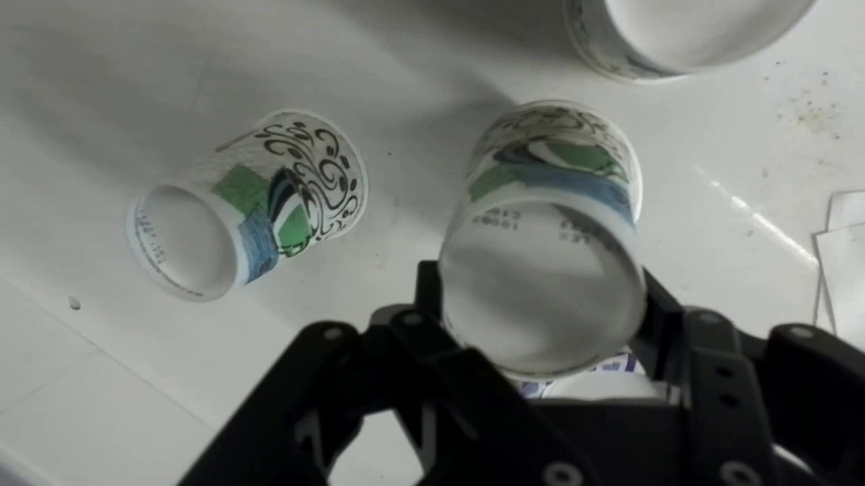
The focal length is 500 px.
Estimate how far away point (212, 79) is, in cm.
31.0
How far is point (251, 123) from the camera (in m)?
0.316
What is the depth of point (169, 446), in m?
0.423
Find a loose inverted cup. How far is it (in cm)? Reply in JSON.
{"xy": [250, 205], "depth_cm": 22.6}
